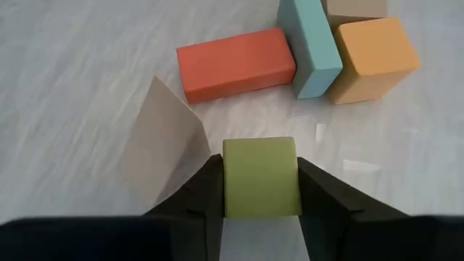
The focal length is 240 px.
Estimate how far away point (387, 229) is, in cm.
4.7
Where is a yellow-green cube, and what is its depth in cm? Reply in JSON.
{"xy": [261, 177], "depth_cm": 9.1}
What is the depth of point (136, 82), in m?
0.144
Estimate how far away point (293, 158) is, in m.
0.093
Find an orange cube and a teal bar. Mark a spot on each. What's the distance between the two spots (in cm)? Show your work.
Orange cube: pixel (373, 47), depth ≈ 10.9 cm
Teal bar: pixel (308, 43), depth ≈ 11.2 cm
Offset across the image ≈ 3.0 cm
Depth offset = 11.2 - 10.9 = 0.3 cm
Distance = √(offset across the image² + depth offset²) = √(3.0² + 0.3²) = 3.0 cm
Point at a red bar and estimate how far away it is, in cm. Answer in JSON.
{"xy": [235, 64], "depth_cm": 12.7}
